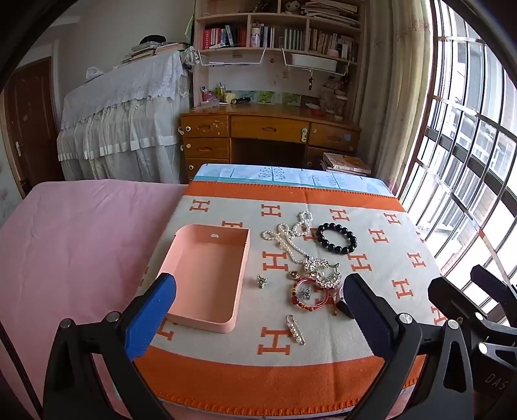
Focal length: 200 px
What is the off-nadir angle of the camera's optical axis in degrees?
52
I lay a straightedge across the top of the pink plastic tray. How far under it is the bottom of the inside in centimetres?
4.2
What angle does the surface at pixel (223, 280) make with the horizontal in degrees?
1
